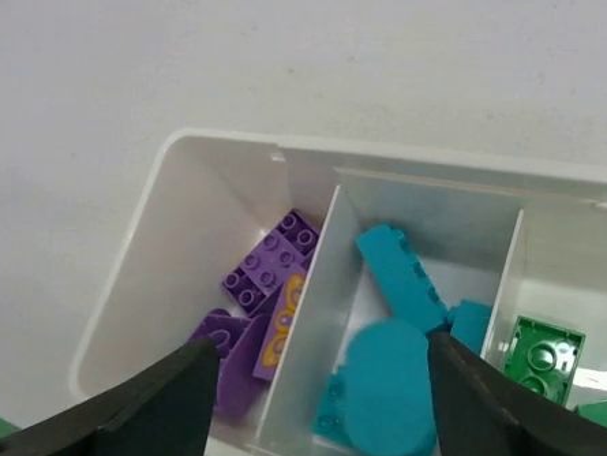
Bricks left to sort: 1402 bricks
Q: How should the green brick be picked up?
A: Grip it gently by two opposite sides and lift it straight up so it clears the compartment walls.
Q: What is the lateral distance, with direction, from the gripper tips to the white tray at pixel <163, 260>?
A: 3 inches left.
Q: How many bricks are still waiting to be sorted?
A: There are 1402 bricks left to sort.
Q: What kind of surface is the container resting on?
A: It rests on a plain, pale grey or off-white surface.
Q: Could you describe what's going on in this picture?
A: Two dark gripper fingers reach over a white container split into compartments, with a rounded teal object between their tips. The compartments hold toy building bricks sorted by colour, with purple on the left, teal in the middle and green on the right.
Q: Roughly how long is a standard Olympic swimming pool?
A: An Olympic swimming pool is 50 metres long.
